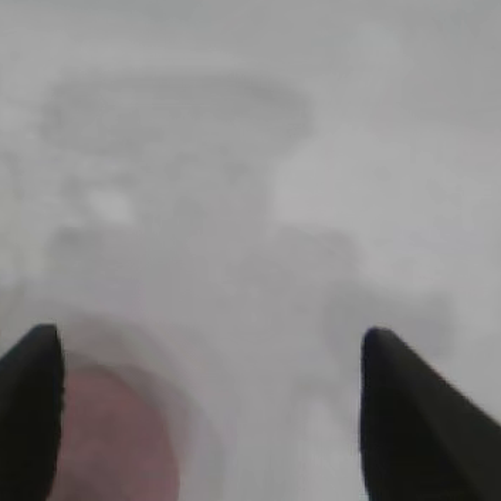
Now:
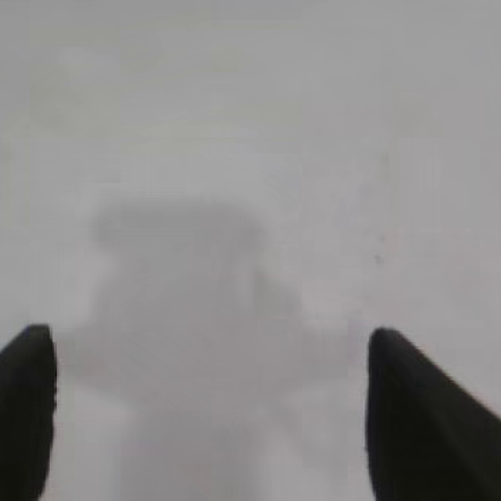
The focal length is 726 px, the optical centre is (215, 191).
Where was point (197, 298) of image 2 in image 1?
hidden
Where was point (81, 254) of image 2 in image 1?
[308, 355]
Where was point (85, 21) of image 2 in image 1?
out of view
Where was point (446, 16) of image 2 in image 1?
out of view
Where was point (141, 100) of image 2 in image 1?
[452, 138]
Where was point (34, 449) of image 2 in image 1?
on the gripper
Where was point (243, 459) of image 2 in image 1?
out of view
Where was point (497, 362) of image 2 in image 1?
out of view
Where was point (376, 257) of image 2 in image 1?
out of view
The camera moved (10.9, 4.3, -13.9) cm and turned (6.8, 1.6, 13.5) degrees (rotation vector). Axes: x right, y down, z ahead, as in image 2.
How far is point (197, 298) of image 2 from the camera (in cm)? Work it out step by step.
Same point in image 1: hidden, so can't triangulate
Depth ≈ 37.8 cm
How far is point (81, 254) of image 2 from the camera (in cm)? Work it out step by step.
Same point in image 1: (308, 355)
Lens distortion: small
Without the rotation = (308, 355) rotated by (-6.8, -1.6, -13.5) degrees = (337, 422)
Disparity in x = 337 − 81 = 256 px
Pixels from centre = 337 − 215 = 122 px
Depth = (focal length × move right − pixels from centre × move ahead) ÷ disparity = (726 × 10.9 − 122 × (-13.9)) ÷ 256 = (7913.4 − (-1695.8)) ÷ 256 = 9609.2 ÷ 256 = 37.5 cm
